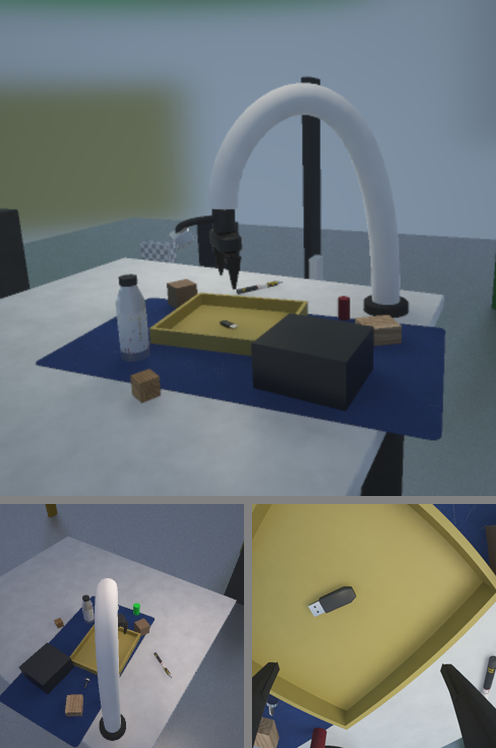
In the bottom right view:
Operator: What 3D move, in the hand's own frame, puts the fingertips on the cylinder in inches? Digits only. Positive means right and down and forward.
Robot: (-2.5, 8.1, 2.6)
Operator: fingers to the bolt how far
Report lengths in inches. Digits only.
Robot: 7.4
